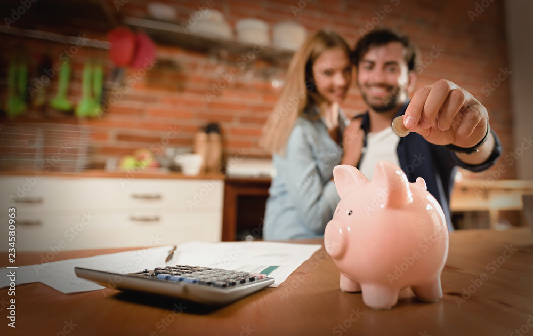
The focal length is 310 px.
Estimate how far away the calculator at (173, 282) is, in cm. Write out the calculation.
Edge pixels: (73, 271), (257, 291)
Physical size ≈ 21.5 cm
Size in pixels = sqrt((257 - 73)^2 + (291 - 271)^2) = 185 px
Distance from the camera = focal length * physical size / size in pixels = 310 * 21.5 / 185 = 36.0 cm
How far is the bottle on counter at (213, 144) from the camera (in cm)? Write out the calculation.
Edge pixels: (214, 122), (215, 172)
Physical size ≈ 35.0 cm
Size in pixels = sqrt((215 - 214)^2 + (172 - 122)^2) = 50 px
Distance from the camera = focal length * physical size / size in pixels = 310 * 35.0 / 50 = 217.0 cm
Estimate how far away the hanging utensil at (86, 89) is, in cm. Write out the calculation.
Edge pixels: (90, 62), (80, 117)
Physical size ≈ 37.3 cm
Size in pixels = sqrt((90 - 80)^2 + (117 - 62)^2) = 56 px
Distance from the camera = focal length * physical size / size in pixels = 310 * 37.3 / 56 = 206.5 cm
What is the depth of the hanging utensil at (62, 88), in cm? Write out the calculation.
Edge pixels: (64, 59), (67, 111)
Physical size ≈ 33.5 cm
Size in pixels = sqrt((67 - 64)^2 + (111 - 59)^2) = 52 px
Distance from the camera = focal length * physical size / size in pixels = 310 * 33.5 / 52 = 199.7 cm
